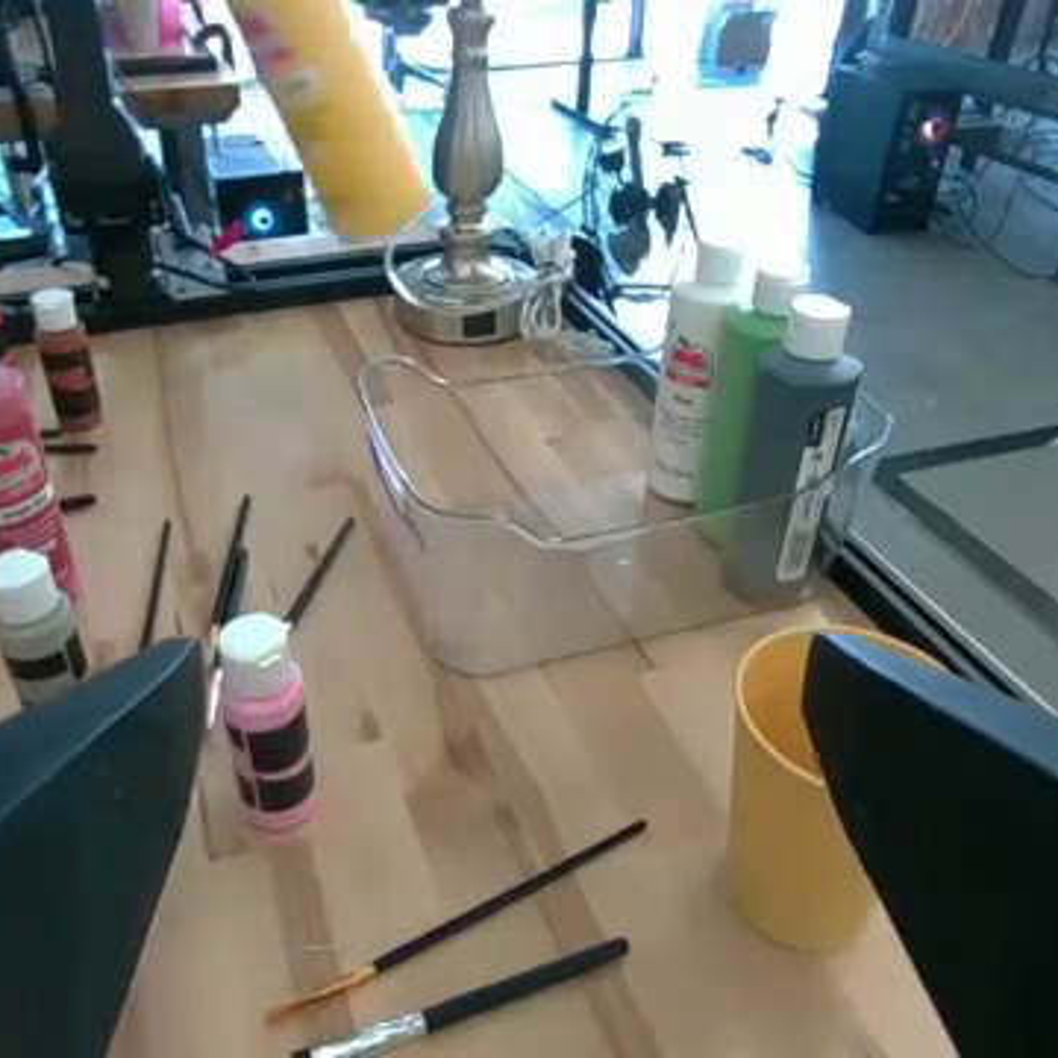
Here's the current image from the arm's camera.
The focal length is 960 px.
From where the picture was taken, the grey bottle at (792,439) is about 46 cm away.
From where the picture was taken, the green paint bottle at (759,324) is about 49 cm away.
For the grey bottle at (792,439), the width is 4 cm.
